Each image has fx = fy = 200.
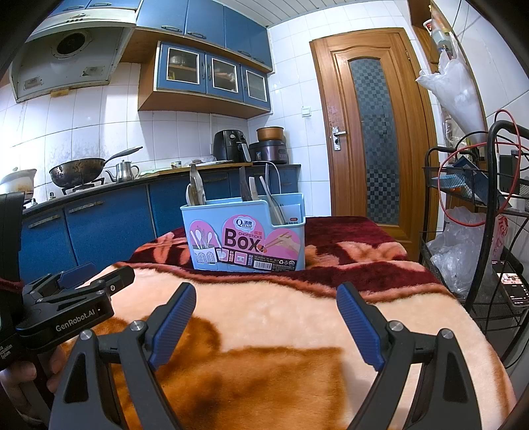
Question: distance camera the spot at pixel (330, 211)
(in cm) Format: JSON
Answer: {"result_cm": 158.7}

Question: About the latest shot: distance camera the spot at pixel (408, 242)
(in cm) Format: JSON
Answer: {"result_cm": 121.2}

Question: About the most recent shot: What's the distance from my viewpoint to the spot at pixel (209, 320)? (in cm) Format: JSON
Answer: {"result_cm": 19.2}

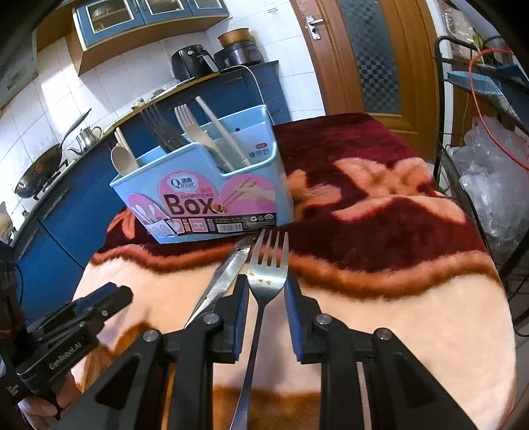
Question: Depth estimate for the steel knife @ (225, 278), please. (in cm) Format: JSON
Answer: {"result_cm": 17.1}

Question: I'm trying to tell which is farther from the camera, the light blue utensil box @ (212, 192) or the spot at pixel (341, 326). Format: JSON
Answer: {"result": "light blue utensil box @ (212, 192)"}

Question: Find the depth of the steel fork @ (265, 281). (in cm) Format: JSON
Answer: {"result_cm": 12.3}

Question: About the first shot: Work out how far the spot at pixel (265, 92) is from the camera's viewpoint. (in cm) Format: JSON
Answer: {"result_cm": 152.3}

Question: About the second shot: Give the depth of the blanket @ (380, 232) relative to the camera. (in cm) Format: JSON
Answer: {"result_cm": 15.2}

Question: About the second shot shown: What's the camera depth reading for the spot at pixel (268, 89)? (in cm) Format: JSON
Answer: {"result_cm": 113.2}

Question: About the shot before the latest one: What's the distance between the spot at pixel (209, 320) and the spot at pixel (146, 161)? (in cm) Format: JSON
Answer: {"result_cm": 130.8}

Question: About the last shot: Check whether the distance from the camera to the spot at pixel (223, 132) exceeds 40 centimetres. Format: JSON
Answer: {"result": false}

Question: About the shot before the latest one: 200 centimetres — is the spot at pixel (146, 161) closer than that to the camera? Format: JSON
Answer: {"result": true}

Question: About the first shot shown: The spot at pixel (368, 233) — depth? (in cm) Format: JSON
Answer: {"result_cm": 39.6}

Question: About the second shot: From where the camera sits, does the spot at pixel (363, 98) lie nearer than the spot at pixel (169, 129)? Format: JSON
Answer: {"result": false}

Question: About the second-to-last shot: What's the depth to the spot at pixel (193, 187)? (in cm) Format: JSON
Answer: {"result_cm": 33.2}

